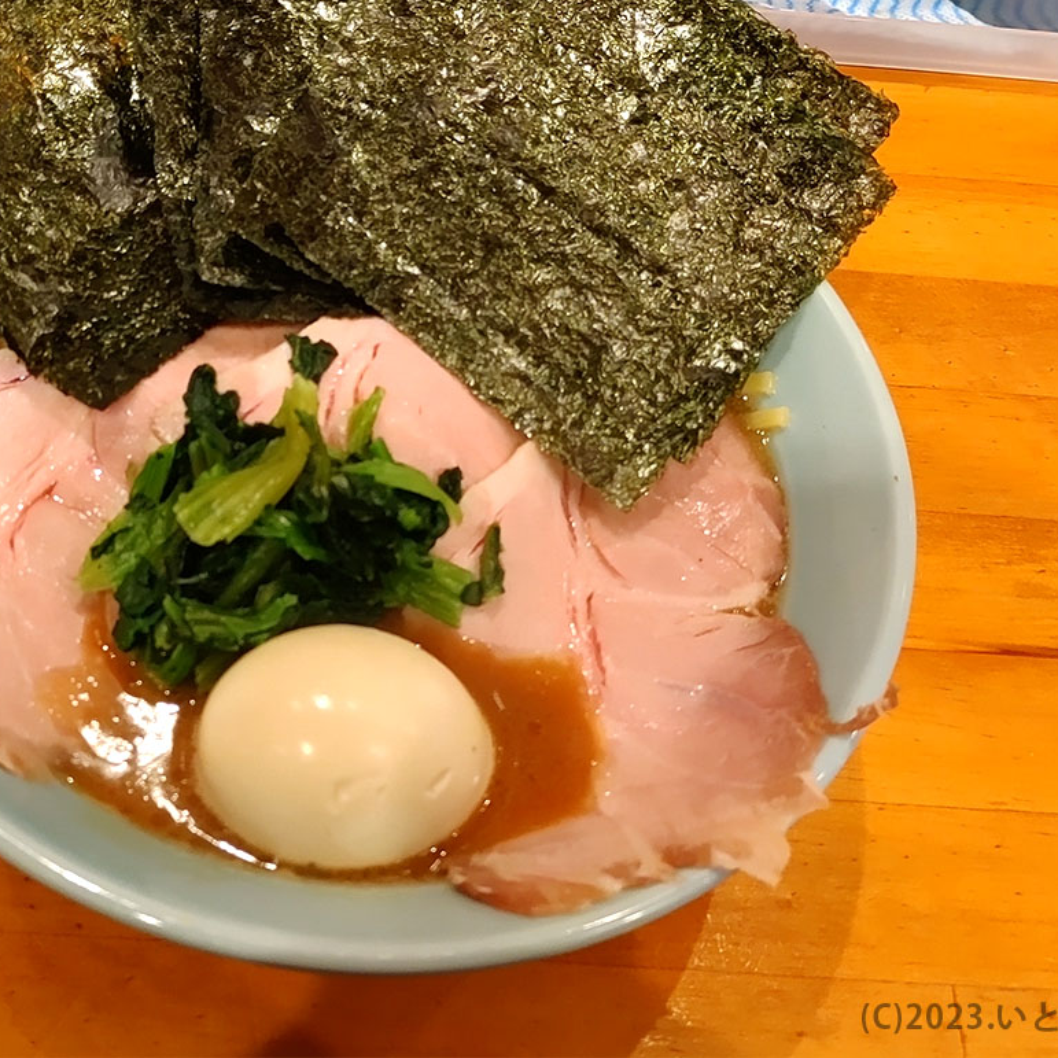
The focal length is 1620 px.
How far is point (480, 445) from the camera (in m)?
0.349
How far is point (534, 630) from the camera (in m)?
0.333
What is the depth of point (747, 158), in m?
0.359
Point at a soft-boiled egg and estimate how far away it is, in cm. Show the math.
Location: (342, 747)
Edge pixels: (196, 740), (493, 756)
Span in pixels = √((493 - 196)² + (756 - 740)²) = 297 px
Actual span ≈ 5.4 cm
Distance from the camera = focal length · actual span / span in pixels = 1620 · 5.4 / 297 = 29.5 cm
